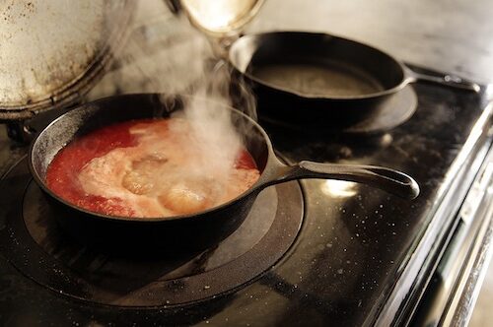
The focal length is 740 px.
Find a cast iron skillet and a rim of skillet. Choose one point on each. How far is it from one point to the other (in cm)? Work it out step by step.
Cast iron skillet: at (191, 224), depth ~ 73.6 cm
Rim of skillet: at (150, 219), depth ~ 71.8 cm
Offset in the image plane ~ 3.9 cm
Depth offset = 73.6 - 71.8 = 1.8 cm
Total distance = sqrt(offset in the image plane**2 + depth offset**2) = sqrt(3.9**2 + 1.8**2) = 4.3 cm
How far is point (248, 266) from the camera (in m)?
0.791
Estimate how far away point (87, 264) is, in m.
0.778
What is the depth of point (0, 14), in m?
0.858
